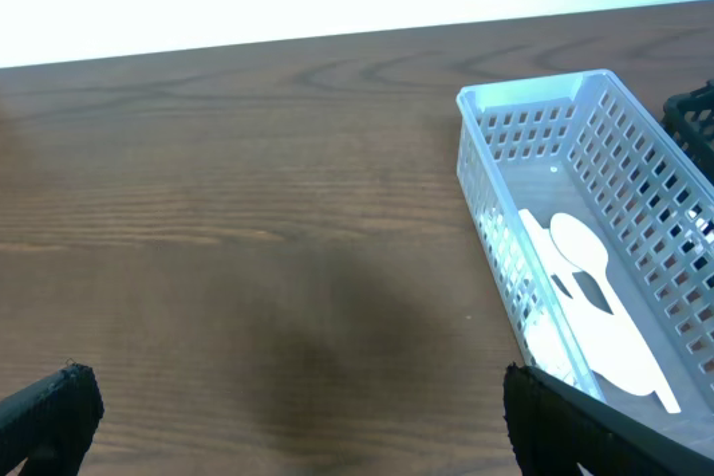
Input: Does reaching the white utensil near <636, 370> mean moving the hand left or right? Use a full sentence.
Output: To bring the tool in line with the white utensil near <636, 370>, nudge it right.
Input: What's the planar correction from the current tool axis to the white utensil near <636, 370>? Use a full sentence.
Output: The sideways and vertical offset from the gripper's axis to the white utensil near <636, 370> is 0.24 m to the right and 0.14 m down.
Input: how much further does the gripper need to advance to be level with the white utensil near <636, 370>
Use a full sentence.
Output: Measured along the approach axis, the fingertips are short of the white utensil near <636, 370> by 0.16 m.
